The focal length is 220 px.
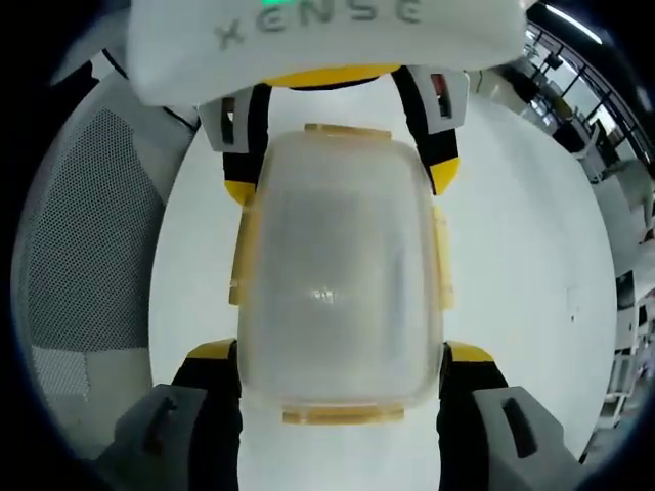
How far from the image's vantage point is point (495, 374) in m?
0.075

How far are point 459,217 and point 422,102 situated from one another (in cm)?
16.9

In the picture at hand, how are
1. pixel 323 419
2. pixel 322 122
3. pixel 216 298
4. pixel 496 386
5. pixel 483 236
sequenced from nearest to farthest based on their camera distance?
pixel 496 386
pixel 323 419
pixel 216 298
pixel 483 236
pixel 322 122

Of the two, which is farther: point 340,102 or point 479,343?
point 340,102

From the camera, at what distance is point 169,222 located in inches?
7.08

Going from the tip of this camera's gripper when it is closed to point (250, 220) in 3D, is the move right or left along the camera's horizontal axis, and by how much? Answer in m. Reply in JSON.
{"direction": "left", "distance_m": 0.076}

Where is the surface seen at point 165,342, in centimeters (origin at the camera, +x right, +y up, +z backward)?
(-16.3, -8.9, -14.5)

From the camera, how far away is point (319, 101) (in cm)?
24.6

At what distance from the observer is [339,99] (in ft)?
0.822

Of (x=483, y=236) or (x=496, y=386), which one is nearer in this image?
(x=496, y=386)

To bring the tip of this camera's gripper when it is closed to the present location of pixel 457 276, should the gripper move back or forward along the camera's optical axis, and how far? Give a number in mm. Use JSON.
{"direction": "forward", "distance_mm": 60}

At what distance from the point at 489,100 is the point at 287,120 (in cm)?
48.4

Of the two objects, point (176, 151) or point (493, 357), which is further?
point (176, 151)

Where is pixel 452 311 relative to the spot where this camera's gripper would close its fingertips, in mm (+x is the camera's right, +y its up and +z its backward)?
(98, -3, -49)

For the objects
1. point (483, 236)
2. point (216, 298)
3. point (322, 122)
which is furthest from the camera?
point (322, 122)

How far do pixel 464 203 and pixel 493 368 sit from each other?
189mm

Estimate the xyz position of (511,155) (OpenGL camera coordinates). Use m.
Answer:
(0.309, 0.165, -0.264)

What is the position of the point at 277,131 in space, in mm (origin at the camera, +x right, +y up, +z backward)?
(-68, 138, -222)

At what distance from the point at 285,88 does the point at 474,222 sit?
0.318 metres

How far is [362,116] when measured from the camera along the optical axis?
24.2 cm

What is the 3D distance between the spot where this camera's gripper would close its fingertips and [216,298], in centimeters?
12.1

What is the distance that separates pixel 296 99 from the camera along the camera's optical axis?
0.803 ft

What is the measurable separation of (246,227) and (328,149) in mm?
96

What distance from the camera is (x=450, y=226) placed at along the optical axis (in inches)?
8.00

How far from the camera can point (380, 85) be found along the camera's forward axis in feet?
0.903

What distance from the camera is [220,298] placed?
0.164 meters

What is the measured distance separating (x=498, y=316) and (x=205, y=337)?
0.291 metres
